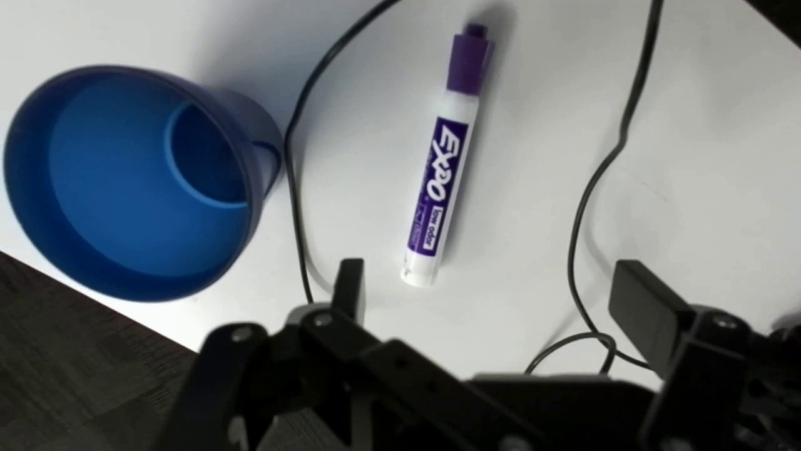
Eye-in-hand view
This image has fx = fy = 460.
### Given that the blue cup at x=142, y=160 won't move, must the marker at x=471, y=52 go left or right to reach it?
left

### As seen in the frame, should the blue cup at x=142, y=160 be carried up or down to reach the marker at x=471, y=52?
up

